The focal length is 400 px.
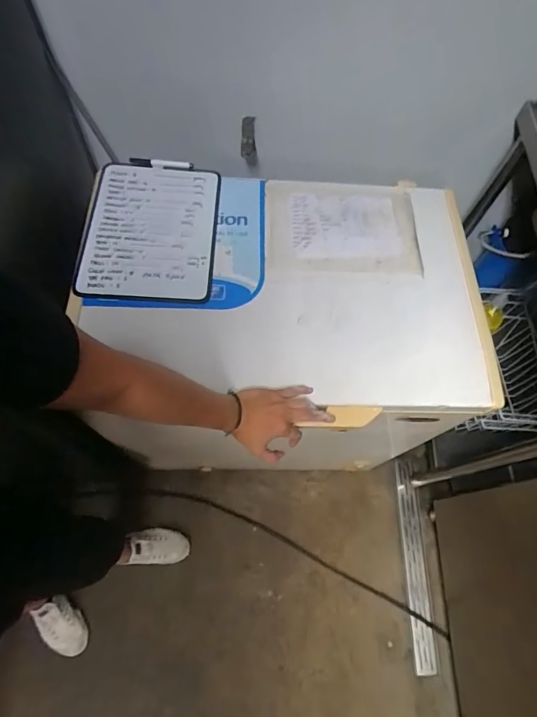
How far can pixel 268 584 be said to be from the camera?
120.6 cm

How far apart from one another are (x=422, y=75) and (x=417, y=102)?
0.311 ft

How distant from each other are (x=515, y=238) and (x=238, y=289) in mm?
844

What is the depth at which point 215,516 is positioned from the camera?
4.205 ft

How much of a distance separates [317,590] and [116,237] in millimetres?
1092

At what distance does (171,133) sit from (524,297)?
110.7 cm

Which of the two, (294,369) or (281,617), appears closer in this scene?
(294,369)

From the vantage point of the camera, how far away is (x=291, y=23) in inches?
21.32

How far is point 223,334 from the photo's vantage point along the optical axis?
707 mm

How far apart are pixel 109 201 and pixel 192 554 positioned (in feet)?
3.381

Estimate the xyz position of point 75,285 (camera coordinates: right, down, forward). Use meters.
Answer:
(-0.328, -0.125, 0.686)

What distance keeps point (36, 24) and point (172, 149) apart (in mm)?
383

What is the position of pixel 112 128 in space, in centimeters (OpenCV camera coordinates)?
(-40.4, -59.6, 104.5)

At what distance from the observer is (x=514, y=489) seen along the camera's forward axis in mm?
1169

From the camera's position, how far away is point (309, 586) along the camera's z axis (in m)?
1.191

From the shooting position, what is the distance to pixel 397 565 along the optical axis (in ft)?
3.953

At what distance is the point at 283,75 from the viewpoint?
71.3 cm

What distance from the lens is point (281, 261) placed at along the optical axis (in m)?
0.750

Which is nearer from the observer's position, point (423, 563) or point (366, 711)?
point (366, 711)

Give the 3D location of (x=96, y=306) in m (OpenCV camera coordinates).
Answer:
(-0.289, -0.088, 0.679)
